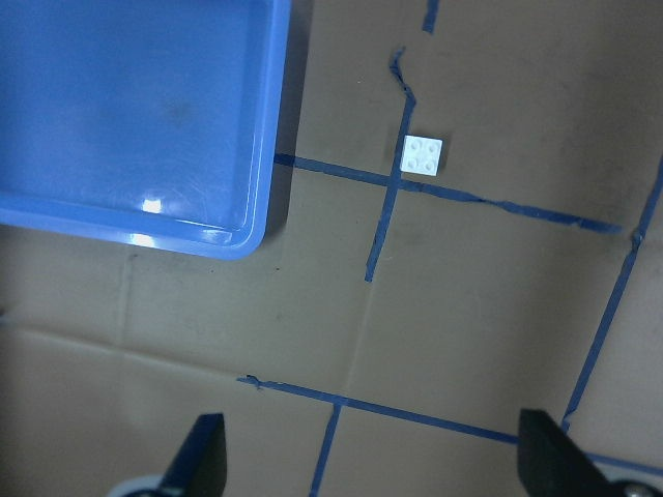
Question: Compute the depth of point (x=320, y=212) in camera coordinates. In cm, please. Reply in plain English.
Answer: Looking through the camera, point (x=320, y=212) is about 47.3 centimetres away.

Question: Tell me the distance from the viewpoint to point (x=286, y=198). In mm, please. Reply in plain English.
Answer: In camera coordinates, point (x=286, y=198) has a depth of 472 millimetres.

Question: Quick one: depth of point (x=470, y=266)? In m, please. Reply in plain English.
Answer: In camera coordinates, point (x=470, y=266) has a depth of 0.477 metres.

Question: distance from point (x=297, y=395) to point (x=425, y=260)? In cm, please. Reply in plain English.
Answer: A straight line from point (x=297, y=395) to point (x=425, y=260) would be 20.2 centimetres long.

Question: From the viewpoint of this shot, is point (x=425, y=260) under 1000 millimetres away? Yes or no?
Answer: yes

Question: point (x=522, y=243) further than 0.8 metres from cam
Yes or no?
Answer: no

